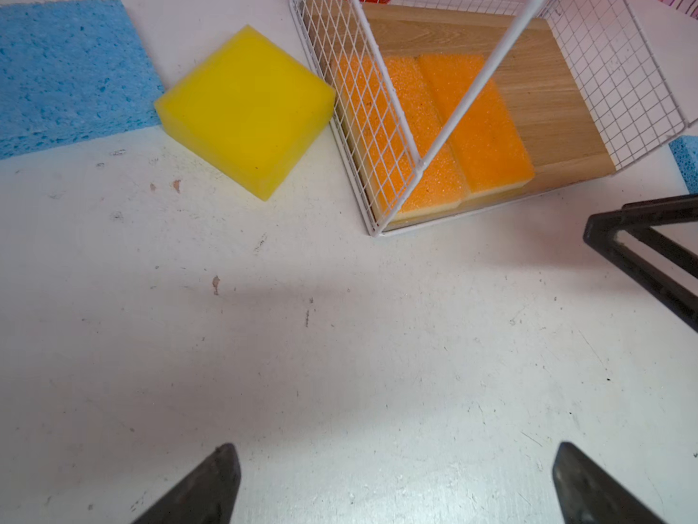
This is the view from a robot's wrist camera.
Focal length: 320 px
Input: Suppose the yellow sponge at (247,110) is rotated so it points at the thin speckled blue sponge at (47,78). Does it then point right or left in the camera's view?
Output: left
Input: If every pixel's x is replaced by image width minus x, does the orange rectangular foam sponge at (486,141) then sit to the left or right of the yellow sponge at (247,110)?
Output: left
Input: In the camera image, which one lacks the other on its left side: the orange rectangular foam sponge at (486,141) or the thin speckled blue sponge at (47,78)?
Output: the thin speckled blue sponge
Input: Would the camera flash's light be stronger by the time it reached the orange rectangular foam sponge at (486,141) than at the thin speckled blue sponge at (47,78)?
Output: no
